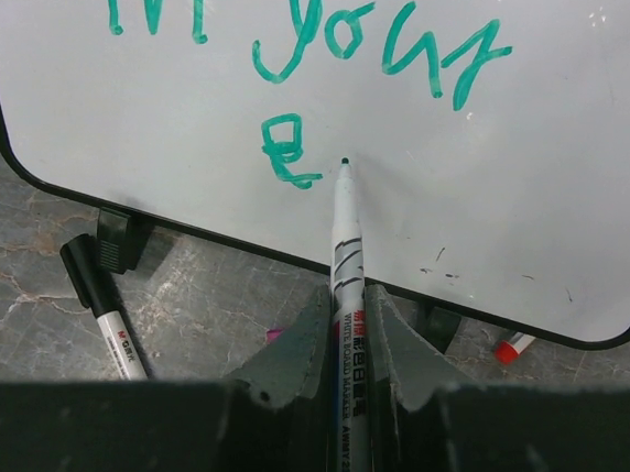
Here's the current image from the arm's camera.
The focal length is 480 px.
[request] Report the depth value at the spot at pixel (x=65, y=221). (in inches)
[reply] ~9.8 in
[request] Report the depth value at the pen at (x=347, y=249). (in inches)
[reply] ~5.8 in
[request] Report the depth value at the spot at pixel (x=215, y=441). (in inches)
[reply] ~1.2 in
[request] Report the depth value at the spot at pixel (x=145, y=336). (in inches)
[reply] ~9.3 in
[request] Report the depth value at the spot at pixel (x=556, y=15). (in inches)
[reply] ~5.5 in
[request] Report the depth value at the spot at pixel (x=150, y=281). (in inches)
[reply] ~9.5 in
